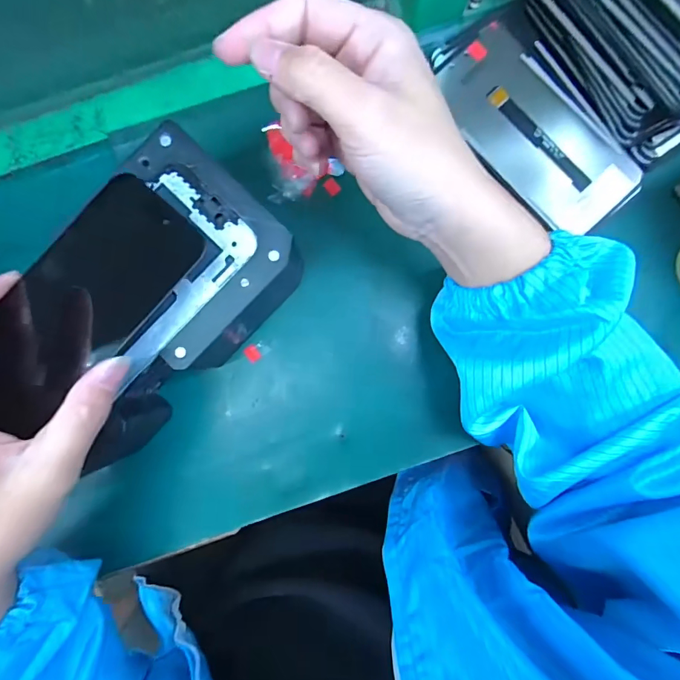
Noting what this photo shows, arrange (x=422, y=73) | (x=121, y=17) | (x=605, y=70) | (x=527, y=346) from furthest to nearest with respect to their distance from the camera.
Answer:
(x=121, y=17)
(x=605, y=70)
(x=527, y=346)
(x=422, y=73)

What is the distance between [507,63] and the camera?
0.31m

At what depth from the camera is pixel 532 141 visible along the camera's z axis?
0.30 metres

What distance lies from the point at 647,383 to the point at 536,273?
95 mm

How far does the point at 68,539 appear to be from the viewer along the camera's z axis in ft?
0.97

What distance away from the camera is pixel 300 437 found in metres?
0.31

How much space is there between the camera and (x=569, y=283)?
0.21 metres

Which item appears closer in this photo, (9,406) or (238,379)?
(9,406)

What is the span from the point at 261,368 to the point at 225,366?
27 millimetres

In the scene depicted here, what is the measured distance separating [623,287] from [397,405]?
6.45 inches

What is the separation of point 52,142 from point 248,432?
268 mm

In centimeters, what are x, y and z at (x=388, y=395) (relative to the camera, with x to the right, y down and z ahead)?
(3.6, 4.1, 32.0)

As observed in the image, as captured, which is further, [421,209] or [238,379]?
[238,379]

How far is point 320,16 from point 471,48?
6.50 inches

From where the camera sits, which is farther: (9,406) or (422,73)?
(9,406)

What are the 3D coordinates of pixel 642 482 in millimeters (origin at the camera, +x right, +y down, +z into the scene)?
(168, 79, 237)

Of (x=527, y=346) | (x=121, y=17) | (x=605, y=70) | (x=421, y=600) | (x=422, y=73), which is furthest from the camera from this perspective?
(x=121, y=17)

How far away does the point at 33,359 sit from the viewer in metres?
0.26

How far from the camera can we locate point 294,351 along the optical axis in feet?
1.05

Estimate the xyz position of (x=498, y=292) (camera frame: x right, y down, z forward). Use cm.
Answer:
(8.5, -2.6, 22.9)

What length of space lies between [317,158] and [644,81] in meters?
0.23

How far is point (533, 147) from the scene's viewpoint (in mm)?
305

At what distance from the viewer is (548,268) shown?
217mm
